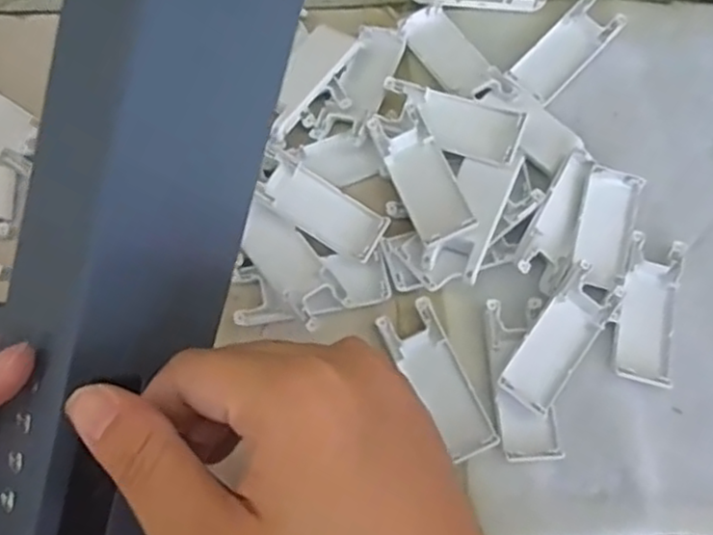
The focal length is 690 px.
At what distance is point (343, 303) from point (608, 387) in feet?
0.601

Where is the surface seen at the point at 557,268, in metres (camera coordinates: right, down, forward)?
(0.138, 0.001, 0.477)

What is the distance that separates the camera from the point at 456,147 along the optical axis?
0.478 meters

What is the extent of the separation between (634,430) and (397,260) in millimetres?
190

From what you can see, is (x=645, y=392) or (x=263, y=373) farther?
(x=645, y=392)

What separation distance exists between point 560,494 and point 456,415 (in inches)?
3.24

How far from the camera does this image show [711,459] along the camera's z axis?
0.454 meters

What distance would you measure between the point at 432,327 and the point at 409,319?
17mm

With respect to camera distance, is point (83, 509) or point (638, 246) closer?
point (83, 509)

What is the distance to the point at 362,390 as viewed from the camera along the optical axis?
0.197 m

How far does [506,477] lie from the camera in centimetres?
43.0

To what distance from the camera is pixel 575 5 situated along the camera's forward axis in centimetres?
53.7

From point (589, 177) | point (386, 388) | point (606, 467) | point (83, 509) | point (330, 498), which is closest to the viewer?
point (330, 498)

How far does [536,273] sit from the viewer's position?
1.562 ft

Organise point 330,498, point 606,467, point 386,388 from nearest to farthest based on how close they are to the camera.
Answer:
point 330,498
point 386,388
point 606,467

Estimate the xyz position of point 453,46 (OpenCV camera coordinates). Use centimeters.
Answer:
(7.2, -16.5, 51.8)

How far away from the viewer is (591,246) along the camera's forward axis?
1.583 feet

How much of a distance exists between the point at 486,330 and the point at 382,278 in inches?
3.07

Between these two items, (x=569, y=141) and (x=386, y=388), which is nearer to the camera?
(x=386, y=388)

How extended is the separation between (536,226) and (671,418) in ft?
0.510

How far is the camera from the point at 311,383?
18.8 centimetres

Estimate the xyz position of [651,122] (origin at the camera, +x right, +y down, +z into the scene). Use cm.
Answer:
(22.3, -10.9, 52.7)

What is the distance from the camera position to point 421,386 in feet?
1.460
